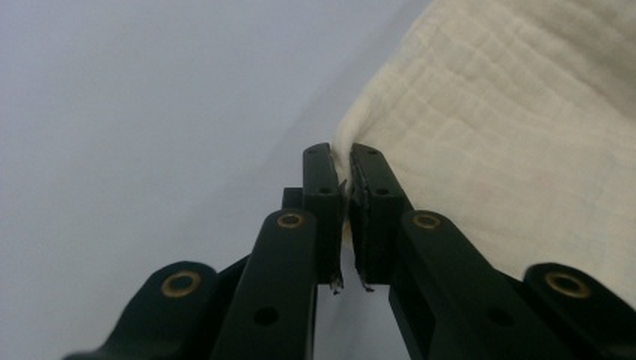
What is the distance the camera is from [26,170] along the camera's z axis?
13.1 centimetres

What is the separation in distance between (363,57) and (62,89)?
0.143 metres

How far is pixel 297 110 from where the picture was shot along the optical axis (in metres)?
0.157

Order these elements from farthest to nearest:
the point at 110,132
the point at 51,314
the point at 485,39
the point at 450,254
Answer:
the point at 485,39, the point at 110,132, the point at 51,314, the point at 450,254

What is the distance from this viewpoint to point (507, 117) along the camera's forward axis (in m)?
0.162

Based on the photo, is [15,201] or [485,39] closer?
[15,201]

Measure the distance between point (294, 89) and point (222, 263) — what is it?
0.088 m

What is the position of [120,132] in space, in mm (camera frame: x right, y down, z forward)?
(-85, -20, 141)

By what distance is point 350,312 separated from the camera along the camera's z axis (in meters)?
0.130

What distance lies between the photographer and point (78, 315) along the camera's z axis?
0.117 meters

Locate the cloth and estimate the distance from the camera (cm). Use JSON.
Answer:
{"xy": [512, 126], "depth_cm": 16.1}

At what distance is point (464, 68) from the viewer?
0.164 m

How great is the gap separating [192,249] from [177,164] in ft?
0.123

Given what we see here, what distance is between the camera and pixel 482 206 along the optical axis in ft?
0.459

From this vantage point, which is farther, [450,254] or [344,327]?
[344,327]

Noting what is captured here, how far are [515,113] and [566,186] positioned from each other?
0.042m

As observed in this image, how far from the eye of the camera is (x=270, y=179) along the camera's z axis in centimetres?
14.4

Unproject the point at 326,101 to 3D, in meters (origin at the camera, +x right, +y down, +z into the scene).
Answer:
(0.005, -0.038, 0.160)
